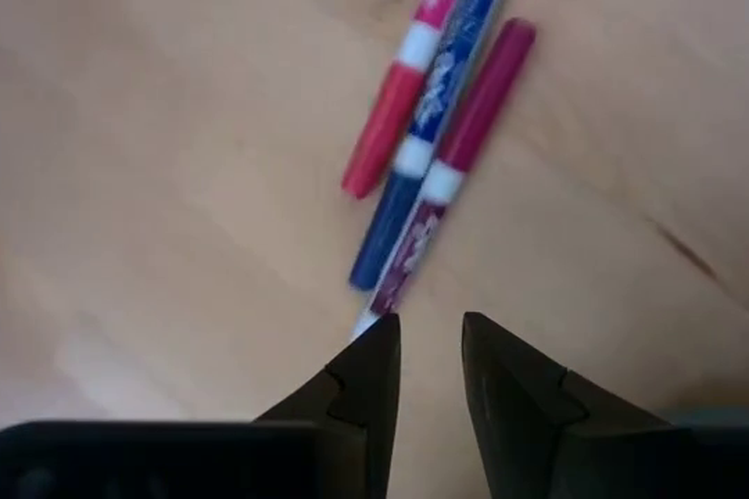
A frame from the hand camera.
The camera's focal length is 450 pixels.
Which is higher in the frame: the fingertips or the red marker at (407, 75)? the red marker at (407, 75)
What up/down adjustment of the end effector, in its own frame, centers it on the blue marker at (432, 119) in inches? up 1.8 inches
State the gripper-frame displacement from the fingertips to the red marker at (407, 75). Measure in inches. left 0.2 inches; up 2.4 inches; forward 2.3 inches
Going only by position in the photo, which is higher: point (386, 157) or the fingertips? point (386, 157)
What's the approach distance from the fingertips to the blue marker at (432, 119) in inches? approximately 2.2 inches
